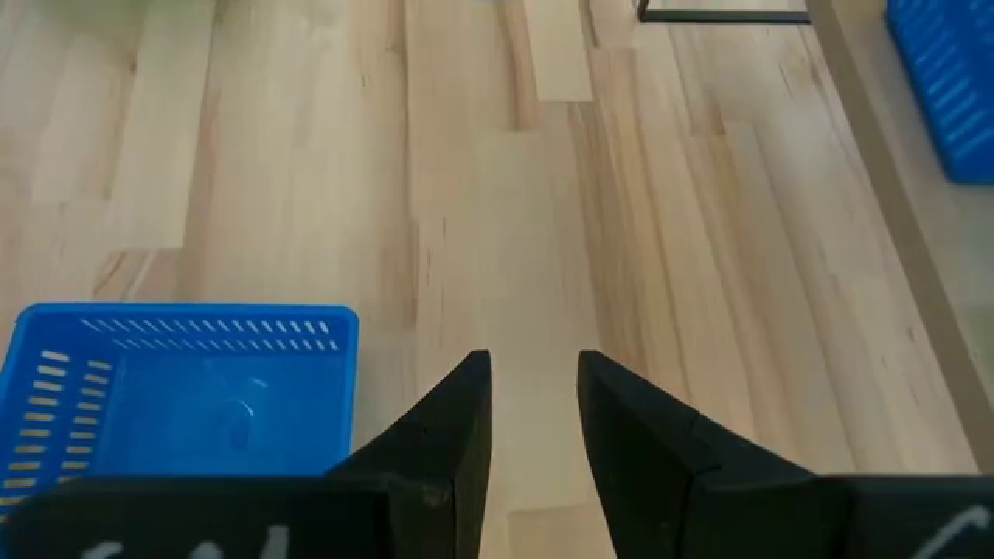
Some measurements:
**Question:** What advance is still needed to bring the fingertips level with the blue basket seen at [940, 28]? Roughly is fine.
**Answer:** Approx. 11 cm.

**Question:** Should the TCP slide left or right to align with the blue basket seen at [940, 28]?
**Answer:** Right for the blue basket seen at [940, 28].

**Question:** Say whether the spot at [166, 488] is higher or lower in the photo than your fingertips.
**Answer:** The spot at [166, 488] is lower in the photo.

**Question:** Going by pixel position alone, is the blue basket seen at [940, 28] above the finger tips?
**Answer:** Yes.

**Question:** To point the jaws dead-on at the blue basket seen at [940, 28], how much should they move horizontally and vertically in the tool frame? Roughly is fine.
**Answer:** It's 15 cm to the right and 8 cm up in the gripper's frame.

